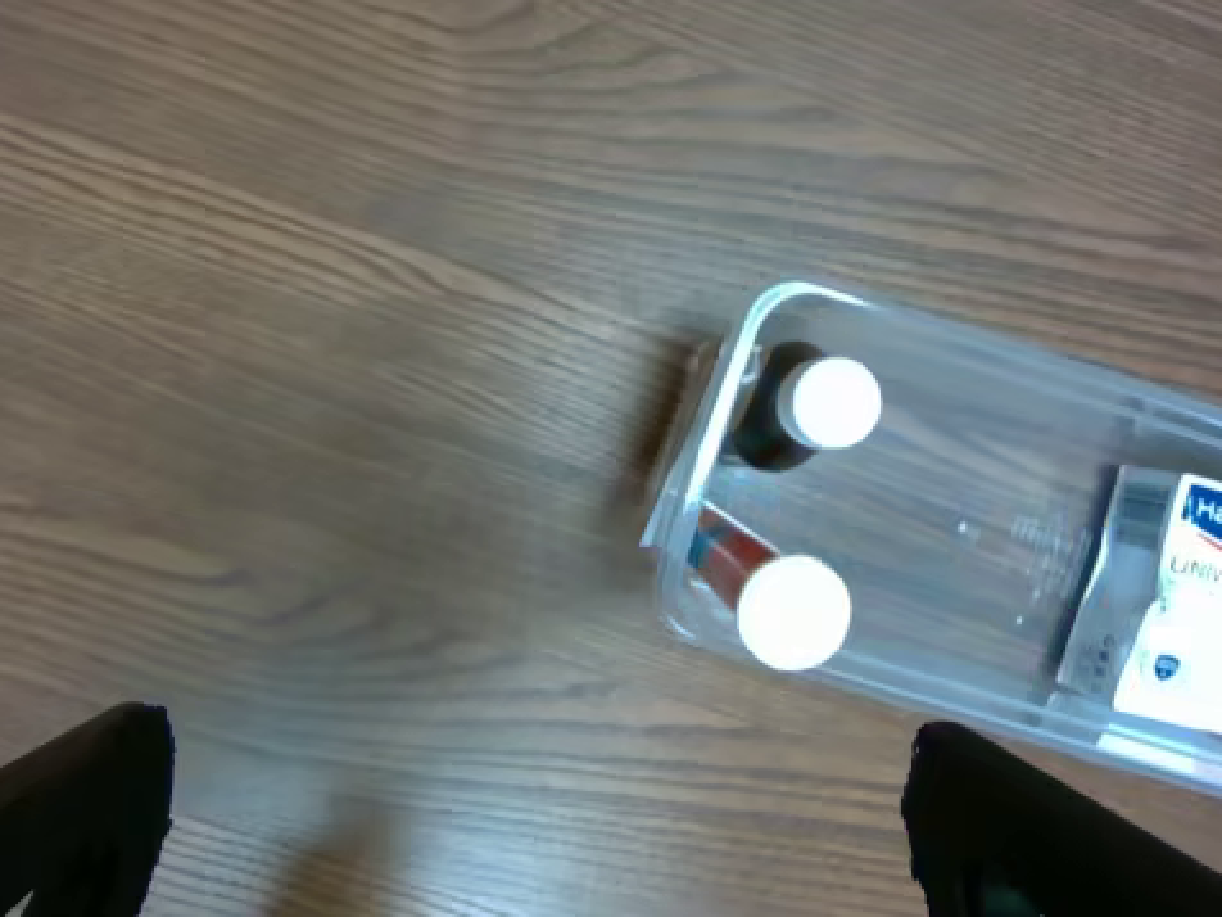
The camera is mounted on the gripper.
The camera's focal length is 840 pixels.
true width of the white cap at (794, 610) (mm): 33
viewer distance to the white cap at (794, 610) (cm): 24.7
